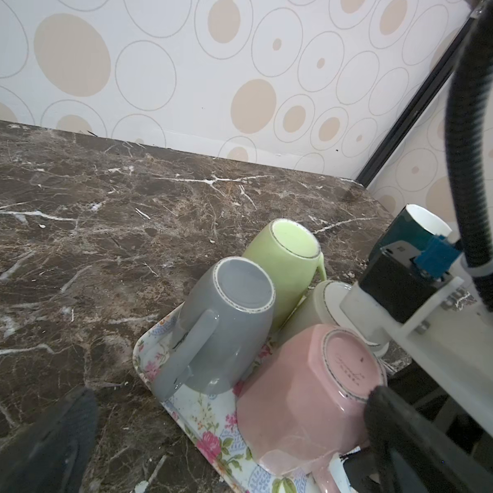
The pink mug @ (307,385) lies at roughly 17.6 centimeters from the camera.
The distance from the camera to the grey mug @ (223,329) is 19.9 centimeters.
From one end to the other, the pink mug @ (307,385) is roughly 12.2 centimeters.
